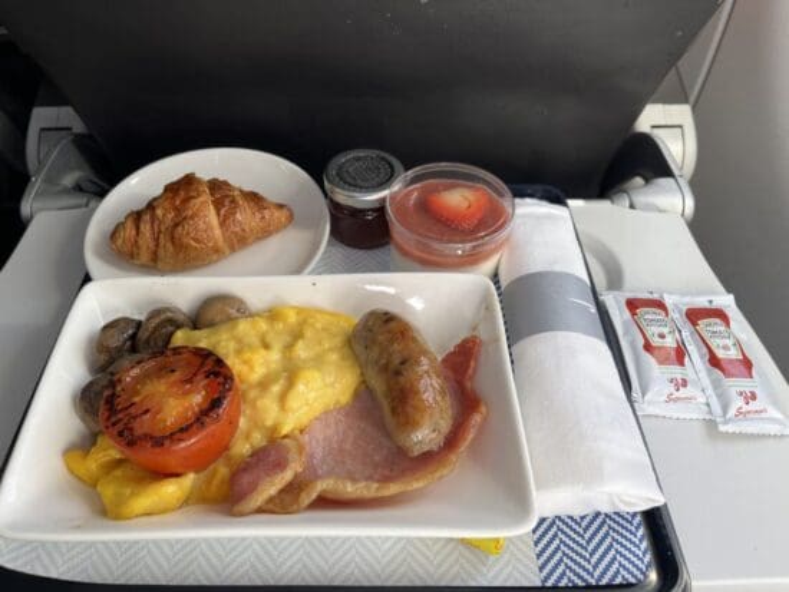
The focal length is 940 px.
The longest measurement of the croissant at column 197, row 224 is around 0.092m.
Lengthwise, the small white plate at column 240, row 174 comes in at around 0.131m.
From the image, the width of the croissant at column 197, row 224 is estimated at 0.046m.
The pork sausage at column 403, row 380 measures 0.030m across.
